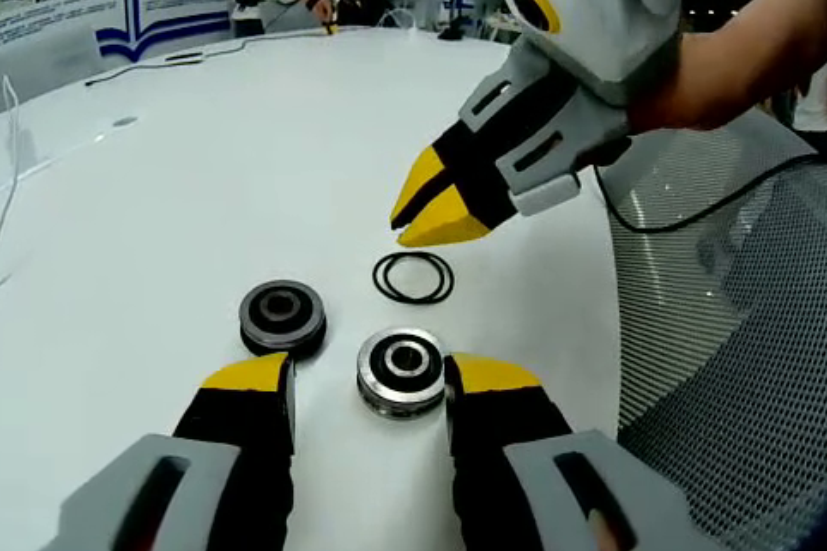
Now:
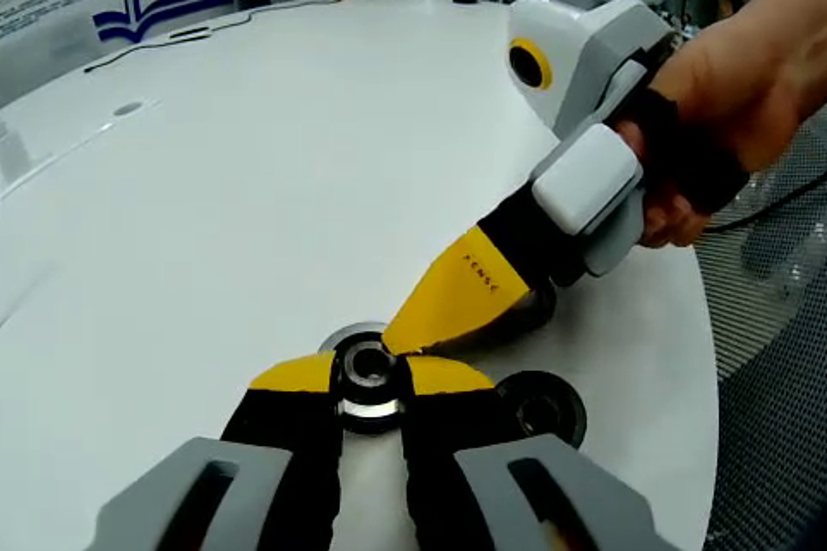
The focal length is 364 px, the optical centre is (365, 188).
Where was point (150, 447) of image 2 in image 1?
[118, 368]
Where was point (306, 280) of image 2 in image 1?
[257, 256]
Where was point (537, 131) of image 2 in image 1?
hidden
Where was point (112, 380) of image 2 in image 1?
[96, 321]
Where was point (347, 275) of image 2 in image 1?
[290, 255]
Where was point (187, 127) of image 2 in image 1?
[177, 140]
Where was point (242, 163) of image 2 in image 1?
[220, 171]
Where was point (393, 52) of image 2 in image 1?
[367, 84]
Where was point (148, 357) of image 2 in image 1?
[127, 305]
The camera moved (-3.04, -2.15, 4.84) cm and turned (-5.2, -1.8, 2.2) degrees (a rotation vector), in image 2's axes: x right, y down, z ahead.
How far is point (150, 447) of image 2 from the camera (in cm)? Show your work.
Match in image 1: (118, 368)
Lens distortion: too large to triangulate
Estimated depth ~ 10.0 cm
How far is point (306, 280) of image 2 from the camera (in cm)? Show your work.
Match in image 1: (257, 256)
Lens distortion: small
Without the rotation = (257, 256) rotated by (5.2, 1.8, -2.2) degrees = (273, 226)
Disparity in y = 226 - 280 = -54 px
Pixels from centre = 226 - 188 = 38 px
Depth = (focal length * move down - pixels from centre * move ahead) / disparity = (364 * (-2.15) - 38 * 4.84) / (-54) = (-782.6 - 183.92) / (-54) = -966.52 / (-54) = 17.9 cm
